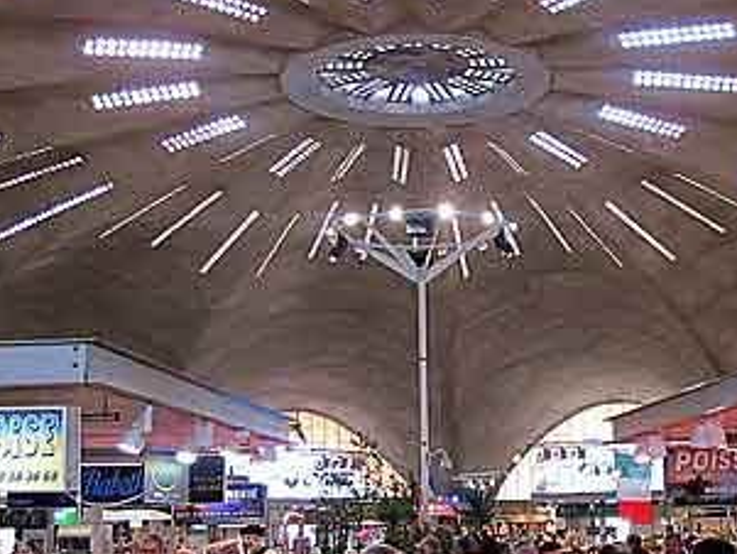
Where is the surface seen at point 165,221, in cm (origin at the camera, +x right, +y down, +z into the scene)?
(-395, -108, 2990)

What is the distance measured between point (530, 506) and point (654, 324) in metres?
10.0

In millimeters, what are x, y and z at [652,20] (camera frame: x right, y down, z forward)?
(3612, -3263, 18980)

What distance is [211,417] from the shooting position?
17.7 metres

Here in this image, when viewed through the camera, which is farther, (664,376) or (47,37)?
(664,376)

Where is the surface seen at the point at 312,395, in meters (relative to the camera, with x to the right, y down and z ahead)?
(-1.60, 3.40, 43.41)

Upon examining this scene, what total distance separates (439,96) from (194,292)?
42.1 ft

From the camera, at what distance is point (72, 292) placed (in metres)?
32.7

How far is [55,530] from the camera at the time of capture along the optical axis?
25539mm

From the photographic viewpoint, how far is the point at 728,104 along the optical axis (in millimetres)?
21918

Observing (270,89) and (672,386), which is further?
(672,386)

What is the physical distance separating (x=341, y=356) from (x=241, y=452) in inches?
645

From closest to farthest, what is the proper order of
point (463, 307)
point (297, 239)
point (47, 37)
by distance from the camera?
point (47, 37), point (297, 239), point (463, 307)

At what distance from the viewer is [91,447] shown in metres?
23.3

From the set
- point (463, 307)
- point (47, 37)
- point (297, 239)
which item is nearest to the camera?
point (47, 37)

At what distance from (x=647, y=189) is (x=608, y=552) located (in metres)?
18.3

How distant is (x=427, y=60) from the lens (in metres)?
21.2

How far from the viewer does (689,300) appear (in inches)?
1371

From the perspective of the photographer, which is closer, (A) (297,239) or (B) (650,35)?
(B) (650,35)

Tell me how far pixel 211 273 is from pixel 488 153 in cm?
956

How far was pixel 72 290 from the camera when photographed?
107 feet

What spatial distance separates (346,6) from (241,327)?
18773 mm

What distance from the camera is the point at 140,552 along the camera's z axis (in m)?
16.3
